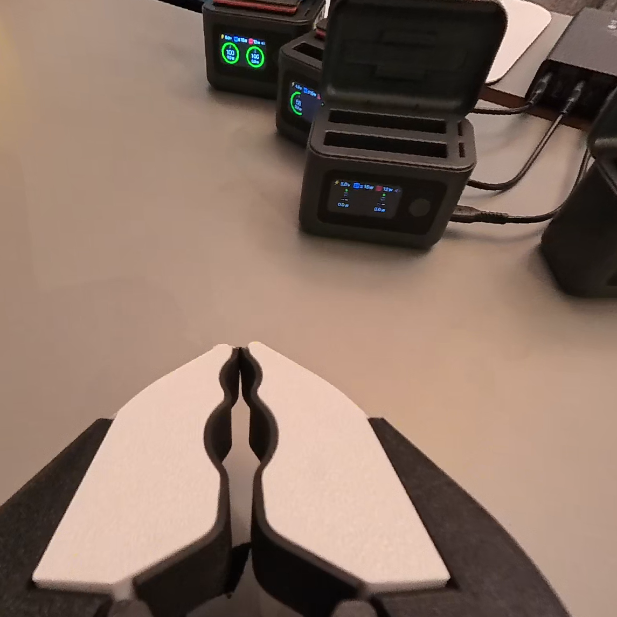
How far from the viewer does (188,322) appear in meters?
0.20

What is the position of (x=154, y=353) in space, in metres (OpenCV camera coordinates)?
(-0.073, 0.022, 0.191)

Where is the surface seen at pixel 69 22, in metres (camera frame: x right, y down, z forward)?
(-0.218, -0.250, 0.403)

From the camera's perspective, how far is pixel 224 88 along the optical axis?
0.34m

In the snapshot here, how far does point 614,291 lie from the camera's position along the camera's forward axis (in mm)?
234

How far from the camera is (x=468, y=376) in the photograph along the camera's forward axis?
0.20m

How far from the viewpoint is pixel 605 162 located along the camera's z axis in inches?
8.95

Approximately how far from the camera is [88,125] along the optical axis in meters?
0.30

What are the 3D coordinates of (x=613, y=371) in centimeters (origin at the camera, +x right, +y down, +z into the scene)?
(13.2, 3.1, 21.4)

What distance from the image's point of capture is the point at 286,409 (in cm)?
9.6

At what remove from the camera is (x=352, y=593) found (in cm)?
5.9

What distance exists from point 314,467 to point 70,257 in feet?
0.67

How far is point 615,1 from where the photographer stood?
8.217ft
